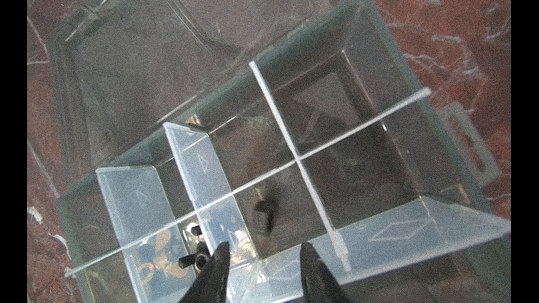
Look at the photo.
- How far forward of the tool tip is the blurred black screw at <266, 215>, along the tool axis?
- 4.6 cm.
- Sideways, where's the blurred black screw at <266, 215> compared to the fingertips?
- 0.5 cm to the right.
